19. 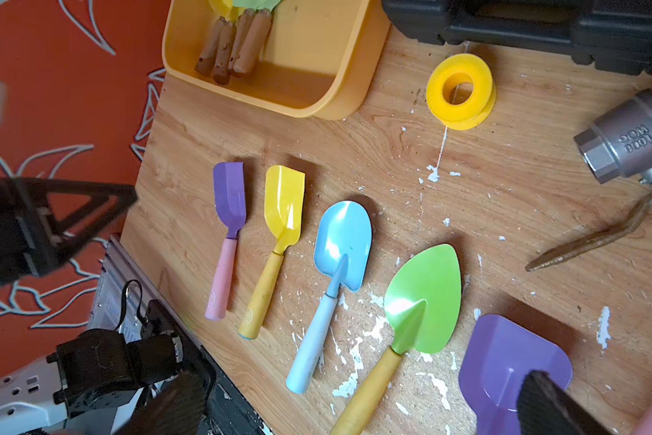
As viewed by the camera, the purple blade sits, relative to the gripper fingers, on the left.
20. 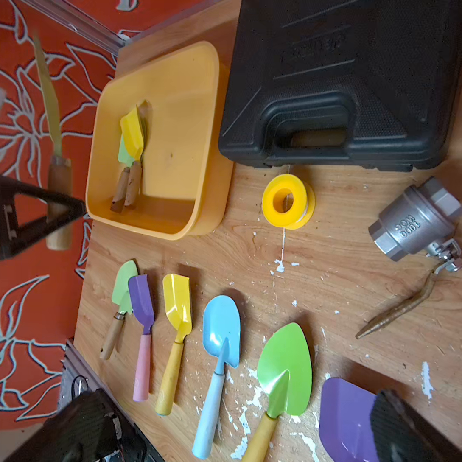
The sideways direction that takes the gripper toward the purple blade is right.
